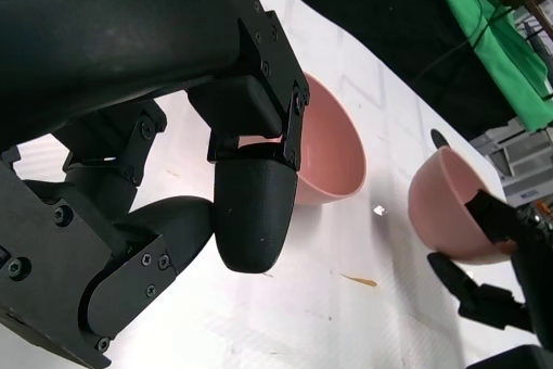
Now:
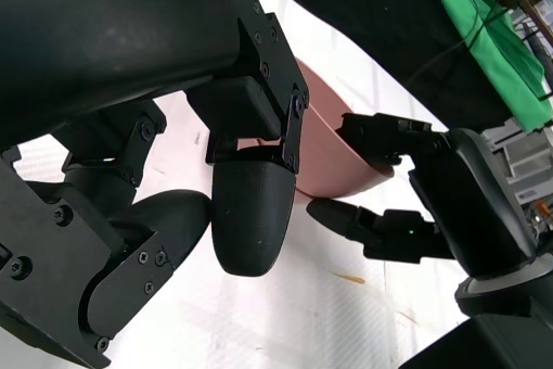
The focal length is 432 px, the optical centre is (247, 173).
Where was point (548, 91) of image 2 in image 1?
[551, 91]
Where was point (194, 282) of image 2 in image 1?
[209, 287]
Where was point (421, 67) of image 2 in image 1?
[426, 67]
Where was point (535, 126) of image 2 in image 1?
[538, 126]
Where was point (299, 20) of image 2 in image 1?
[306, 19]
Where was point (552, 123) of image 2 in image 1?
out of view
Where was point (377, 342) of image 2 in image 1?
[390, 345]
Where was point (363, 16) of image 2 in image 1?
[368, 16]
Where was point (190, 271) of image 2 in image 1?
[205, 276]
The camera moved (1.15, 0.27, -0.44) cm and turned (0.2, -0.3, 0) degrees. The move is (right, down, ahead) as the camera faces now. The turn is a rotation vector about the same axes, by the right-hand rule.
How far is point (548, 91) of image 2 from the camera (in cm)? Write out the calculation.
Same point in image 1: (551, 91)
Lens distortion: small
Corrected for the turn = (551, 91) rotated by (-0.2, 0.3, 0) degrees = (554, 92)
Shift in x = 554 - 548 = 6 px, too small to triangulate
Depth by eye: about 102.8 cm
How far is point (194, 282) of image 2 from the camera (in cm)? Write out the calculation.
Same point in image 1: (209, 287)
Lens distortion: small
Corrected for the turn = (209, 287) rotated by (-0.2, 0.3, 0) degrees = (211, 289)
Shift in x = 211 - 194 = 17 px
Pixels from centre = 211 - 247 = -36 px
Depth = (focal length * move right - pixels from centre * move ahead) / shift = (432 * 1.15 - (-36) * (-0.44)) / 17 = (496.8 - 15.84) / 17 = 480.96 / 17 = 28.3 cm
